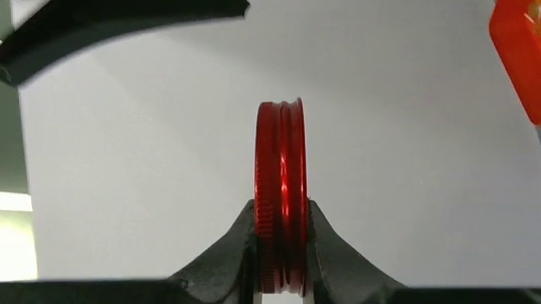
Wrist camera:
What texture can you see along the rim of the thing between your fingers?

It has fine ridges along one side, next to smooth, shiny grooved bands.

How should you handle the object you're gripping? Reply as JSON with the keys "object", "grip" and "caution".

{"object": "shiny red disc-shaped object", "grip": "keep steady, moderate pressure on both flat faces", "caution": "avoid squeezing hard enough to dent it or letting it roll when set down"}

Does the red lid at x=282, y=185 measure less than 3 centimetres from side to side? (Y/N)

Y.

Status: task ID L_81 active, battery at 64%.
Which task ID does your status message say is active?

The active task ID is L_81.

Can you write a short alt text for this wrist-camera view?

A gripper's dark fingers hold a shiny red disc-shaped object edge-on above a pale surface.

